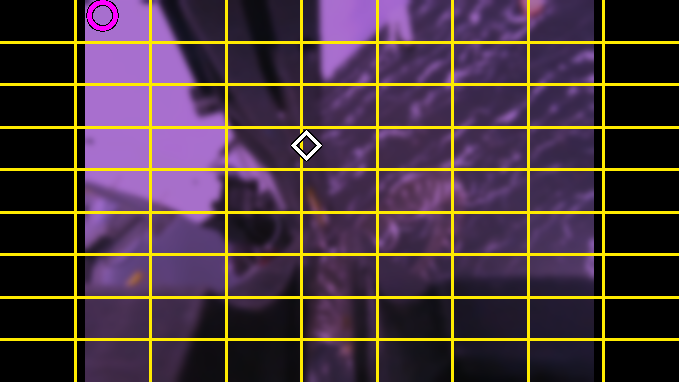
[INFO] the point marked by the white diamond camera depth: 149 millimeters
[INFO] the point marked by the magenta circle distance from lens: 515 millimeters
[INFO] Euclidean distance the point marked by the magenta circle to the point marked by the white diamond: 593 millimeters
